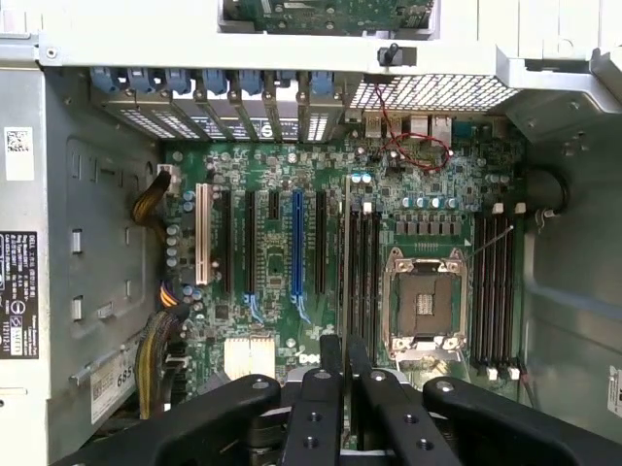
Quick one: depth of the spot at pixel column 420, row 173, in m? Looks like 0.343 m.
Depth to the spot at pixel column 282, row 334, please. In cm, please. The spot at pixel column 282, row 334 sits about 34.3 cm away.
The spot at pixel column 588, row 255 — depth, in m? Depth: 0.281 m.
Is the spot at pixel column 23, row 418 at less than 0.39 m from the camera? yes
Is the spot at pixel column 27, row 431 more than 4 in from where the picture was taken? yes
